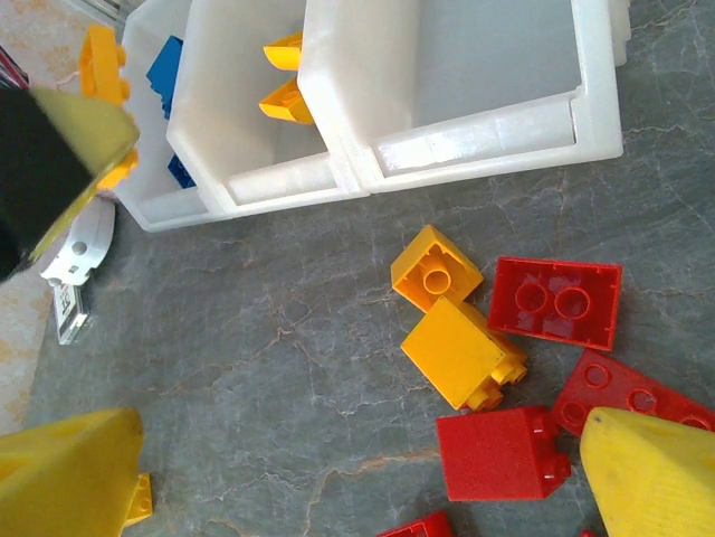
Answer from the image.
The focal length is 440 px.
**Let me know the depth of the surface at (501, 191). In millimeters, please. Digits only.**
221

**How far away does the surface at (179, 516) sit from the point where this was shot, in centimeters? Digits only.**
32.3

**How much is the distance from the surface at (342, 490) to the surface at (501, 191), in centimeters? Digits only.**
18.3

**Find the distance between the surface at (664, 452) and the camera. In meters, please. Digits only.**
0.070

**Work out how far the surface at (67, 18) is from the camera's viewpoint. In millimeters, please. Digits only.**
654

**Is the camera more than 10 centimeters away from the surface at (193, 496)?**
Yes.

